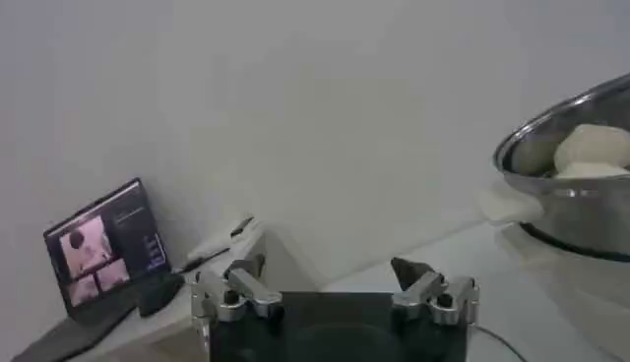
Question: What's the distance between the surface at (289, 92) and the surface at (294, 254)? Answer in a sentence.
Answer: My estimate is 386 millimetres.

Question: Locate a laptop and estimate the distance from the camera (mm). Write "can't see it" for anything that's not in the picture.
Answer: (103, 251), 857 millimetres

